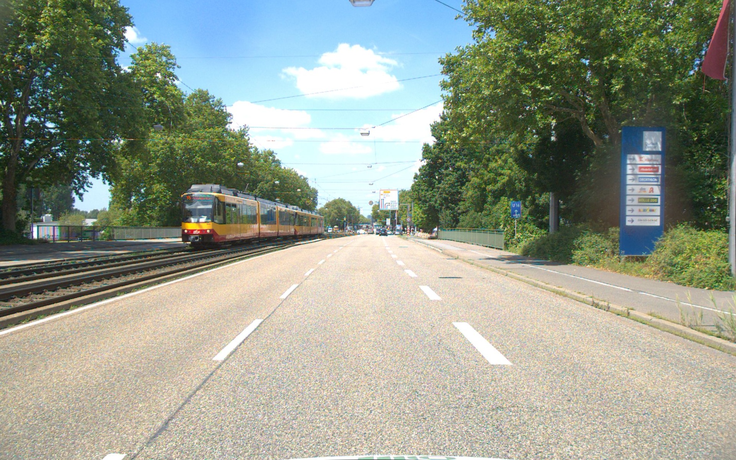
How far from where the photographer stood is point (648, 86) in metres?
22.1

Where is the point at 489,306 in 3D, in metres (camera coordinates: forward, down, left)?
(11.86, 1.48, -2.22)

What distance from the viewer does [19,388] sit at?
555 centimetres

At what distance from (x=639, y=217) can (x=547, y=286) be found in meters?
8.07

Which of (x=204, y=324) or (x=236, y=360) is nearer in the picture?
(x=236, y=360)

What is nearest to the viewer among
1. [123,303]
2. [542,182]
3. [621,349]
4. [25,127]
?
[621,349]

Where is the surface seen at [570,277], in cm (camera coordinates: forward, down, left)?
(1732, 138, -551)

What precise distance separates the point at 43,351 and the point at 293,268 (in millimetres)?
14396

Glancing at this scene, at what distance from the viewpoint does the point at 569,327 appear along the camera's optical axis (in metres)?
9.57

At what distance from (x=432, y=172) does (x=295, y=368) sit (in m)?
71.9

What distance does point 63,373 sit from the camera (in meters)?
6.12

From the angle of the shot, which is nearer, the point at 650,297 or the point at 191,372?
the point at 191,372

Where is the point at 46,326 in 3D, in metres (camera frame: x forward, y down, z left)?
(8.77, 1.36, 4.64)

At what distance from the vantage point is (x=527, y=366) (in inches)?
270

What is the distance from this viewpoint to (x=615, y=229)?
23.9 meters

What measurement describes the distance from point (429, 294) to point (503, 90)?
1026 centimetres

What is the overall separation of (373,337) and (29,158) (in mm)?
40713

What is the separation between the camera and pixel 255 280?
1652cm

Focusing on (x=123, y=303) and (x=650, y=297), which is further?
(x=650, y=297)

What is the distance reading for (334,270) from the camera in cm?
2104

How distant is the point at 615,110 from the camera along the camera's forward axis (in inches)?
1016

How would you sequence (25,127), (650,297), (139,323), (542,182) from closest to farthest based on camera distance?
(139,323) → (650,297) → (542,182) → (25,127)

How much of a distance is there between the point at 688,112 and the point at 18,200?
3842 cm
